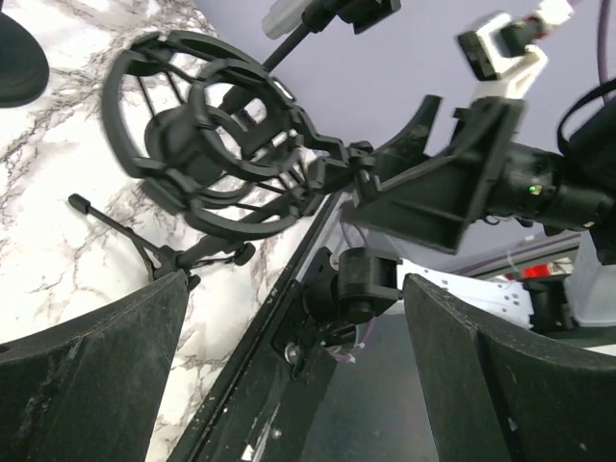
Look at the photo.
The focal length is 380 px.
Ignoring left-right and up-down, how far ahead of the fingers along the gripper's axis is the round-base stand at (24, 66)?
About 11.4in.
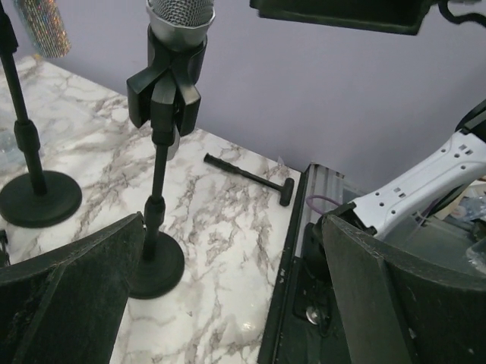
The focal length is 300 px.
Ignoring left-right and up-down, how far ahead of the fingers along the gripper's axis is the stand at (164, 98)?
About 3.9in.
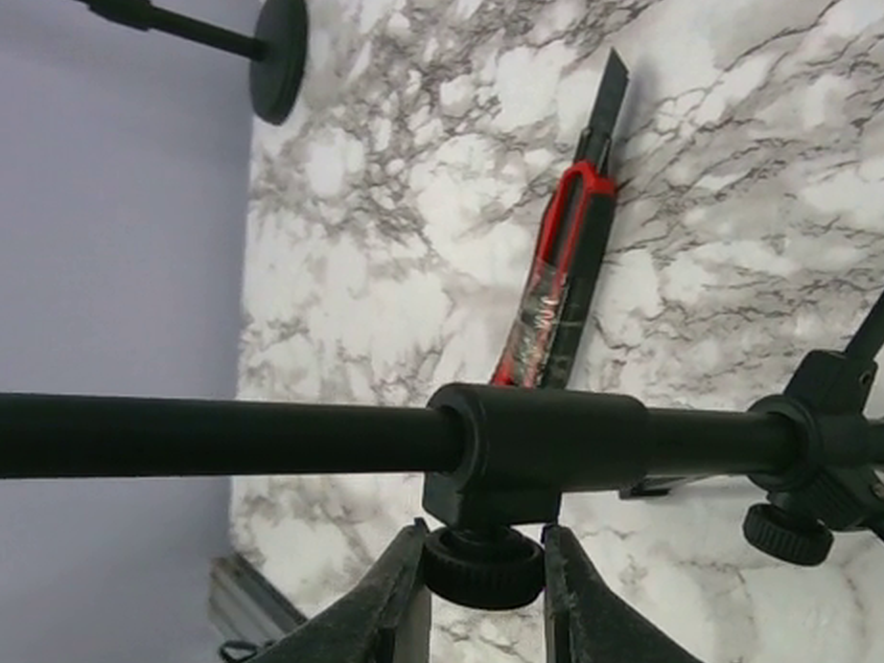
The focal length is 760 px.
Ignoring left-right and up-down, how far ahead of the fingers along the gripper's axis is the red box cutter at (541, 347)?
About 6.5in.
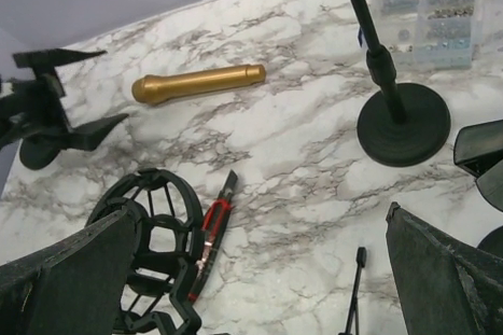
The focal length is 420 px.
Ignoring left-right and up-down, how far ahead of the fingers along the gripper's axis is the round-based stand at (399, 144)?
About 10.0in.
